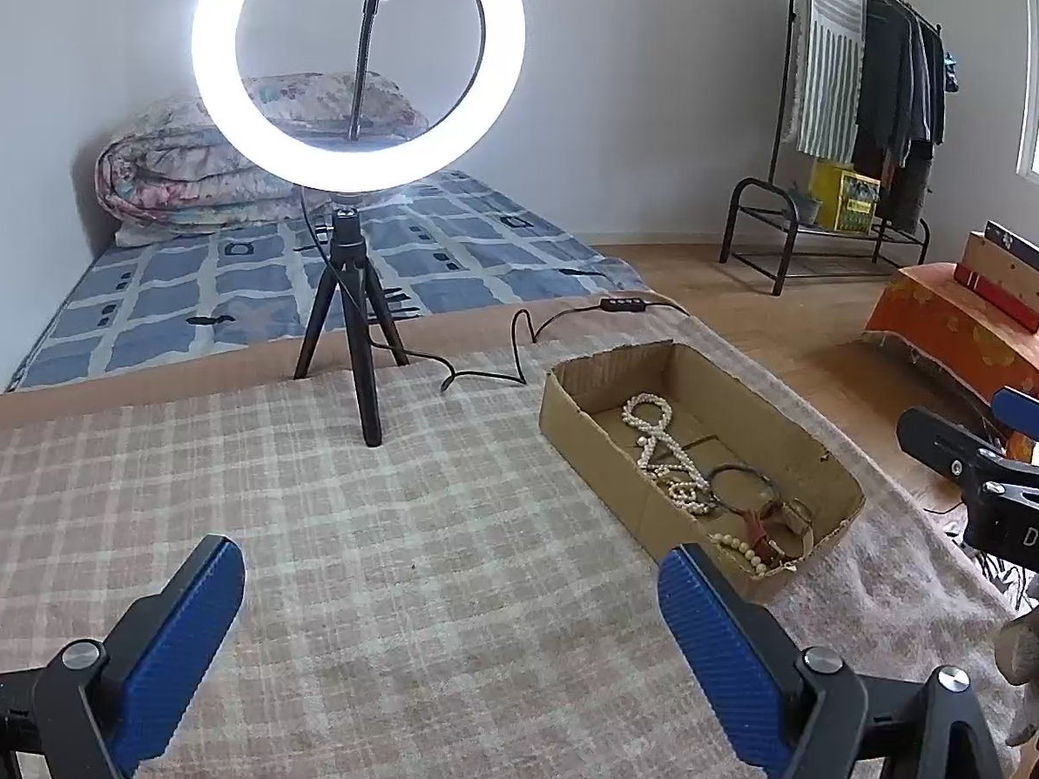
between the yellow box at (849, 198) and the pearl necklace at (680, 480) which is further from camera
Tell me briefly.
The yellow box, I'd say.
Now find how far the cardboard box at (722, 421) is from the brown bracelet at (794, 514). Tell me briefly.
Roughly 135 mm.
